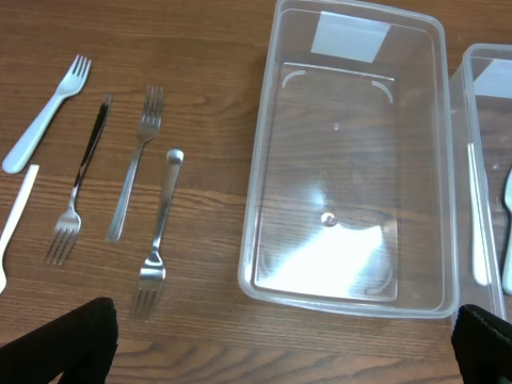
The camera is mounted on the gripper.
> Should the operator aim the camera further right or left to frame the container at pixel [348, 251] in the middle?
right
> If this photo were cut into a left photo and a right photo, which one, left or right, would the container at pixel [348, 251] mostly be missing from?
left
